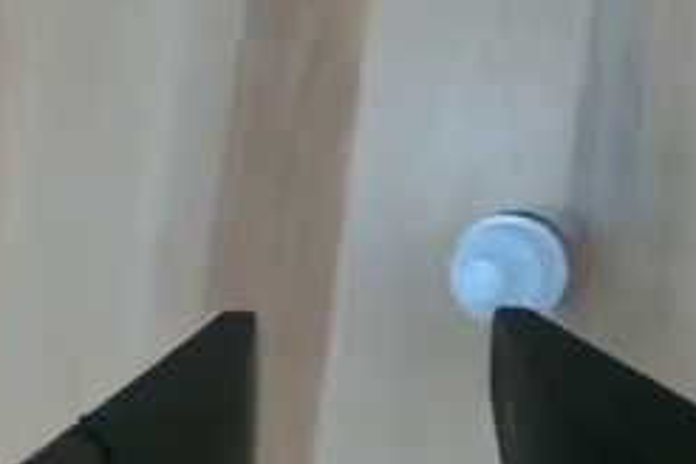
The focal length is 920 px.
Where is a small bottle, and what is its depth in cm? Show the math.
Position in the image: (510, 270)
Edge pixels: (451, 264), (570, 264)
Apparent size = 570 - 451 = 119 px
Actual size ≈ 2.1 cm
Depth = focal length · actual size / apparent size = 920 · 2.1 / 119 = 16.2 cm
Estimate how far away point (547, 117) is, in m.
0.177
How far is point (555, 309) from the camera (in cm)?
17.6
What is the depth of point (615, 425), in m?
0.074
